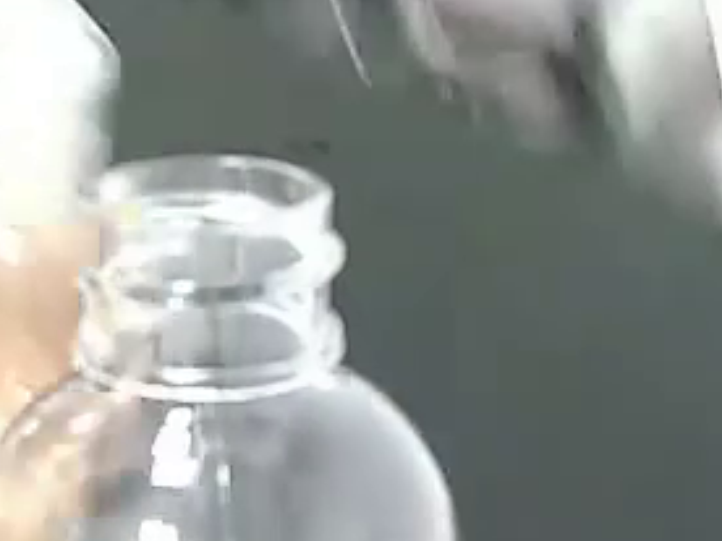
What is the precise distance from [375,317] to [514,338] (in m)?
0.045

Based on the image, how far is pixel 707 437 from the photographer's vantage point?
36.9cm

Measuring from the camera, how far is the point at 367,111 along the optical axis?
0.409m

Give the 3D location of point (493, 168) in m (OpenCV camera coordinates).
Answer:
(0.045, -0.034, 0.410)

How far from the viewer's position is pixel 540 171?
1.367 ft

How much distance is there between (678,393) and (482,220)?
0.275 feet

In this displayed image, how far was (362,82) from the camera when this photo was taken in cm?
41.7

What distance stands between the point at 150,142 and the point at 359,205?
0.069 meters

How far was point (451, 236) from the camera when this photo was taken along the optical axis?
0.385m

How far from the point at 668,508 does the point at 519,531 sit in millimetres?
51

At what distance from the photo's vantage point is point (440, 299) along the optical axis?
36.9 cm

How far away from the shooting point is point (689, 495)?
354 mm

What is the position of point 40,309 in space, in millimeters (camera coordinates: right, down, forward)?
(-88, 11, 323)

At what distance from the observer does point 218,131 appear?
15.14 inches

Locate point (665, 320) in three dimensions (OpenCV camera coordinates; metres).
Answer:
(0.100, 0.017, 0.392)

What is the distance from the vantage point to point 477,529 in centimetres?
32.5

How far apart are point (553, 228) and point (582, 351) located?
0.158 feet
